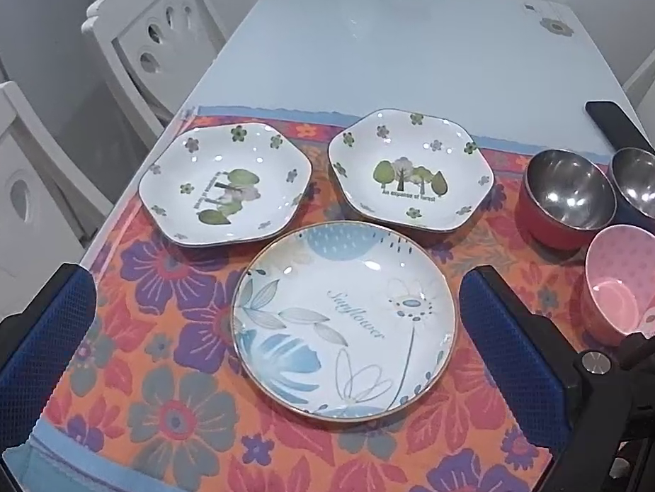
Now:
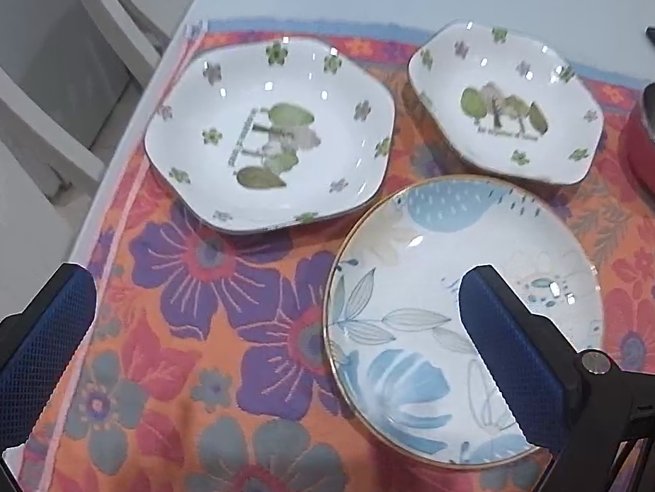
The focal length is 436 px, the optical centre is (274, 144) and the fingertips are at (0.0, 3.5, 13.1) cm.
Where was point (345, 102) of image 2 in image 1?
[281, 169]
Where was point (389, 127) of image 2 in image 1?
[304, 187]
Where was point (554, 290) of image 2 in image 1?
[422, 308]
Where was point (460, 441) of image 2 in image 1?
[321, 403]
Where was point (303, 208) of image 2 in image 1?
[236, 236]
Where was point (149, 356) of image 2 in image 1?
[122, 322]
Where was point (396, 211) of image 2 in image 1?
[299, 242]
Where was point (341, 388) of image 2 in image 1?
[238, 353]
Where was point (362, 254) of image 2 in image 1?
[269, 268]
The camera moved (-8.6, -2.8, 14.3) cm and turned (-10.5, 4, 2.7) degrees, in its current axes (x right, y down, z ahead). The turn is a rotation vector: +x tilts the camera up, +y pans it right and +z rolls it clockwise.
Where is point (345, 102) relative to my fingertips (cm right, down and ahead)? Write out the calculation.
Match in image 1: (281, 169)
Lens distortion: small
Corrected for the turn = (281, 169) rotated by (10.5, -4, -2.7) degrees = (250, 89)
Disparity in x = 250 - 345 = -95 px
Pixels from centre = 250 - 274 = -24 px
Depth = (focal length * move right - pixels from centre * move ahead) / disparity = (436 * (-8.6) - (-24) * 14.3) / (-95) = (-3749.6 - (-343.2)) / (-95) = -3406.4 / (-95) = 35.9 cm
Right of the camera = (x - centre x) * depth / focal length = (345 - 274) * 35.9 / 436 = 5.8 cm
Down from the camera = (y - centre y) * depth / focal length = (102 - 144) * 35.9 / 436 = -3.5 cm
From the fingertips = (right, down, depth) - fingertips = (5.8, -3.5, 35.9) - (0.0, 3.5, 13.1) = (5.8, -7.0, 22.8) cm
Would the fingertips close on that exact spot? no
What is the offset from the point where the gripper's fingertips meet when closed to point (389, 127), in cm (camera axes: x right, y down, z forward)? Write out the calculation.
Match in image 1: (304, 187)
Lens distortion: small
Corrected for the turn = (304, 187) rotated by (10.5, -4, -2.7) degrees = (274, 106)
Disparity in x = 274 - 389 = -115 px
Pixels from centre = 274 - 274 = 0 px
Depth = (focal length * move right - pixels from centre * move ahead) / disparity = (436 * (-8.6) - 0 * 14.3) / (-115) = (-3749.6 - 0) / (-115) = -3749.6 / (-115) = 32.6 cm
Right of the camera ~ 8.9 cm
Down from the camera ~ -1.2 cm
From the fingertips = (right, down, depth) - fingertips = (8.9, -1.2, 32.6) - (0.0, 3.5, 13.1) = (8.9, -4.7, 19.5) cm
Would the fingertips close on that exact spot? no
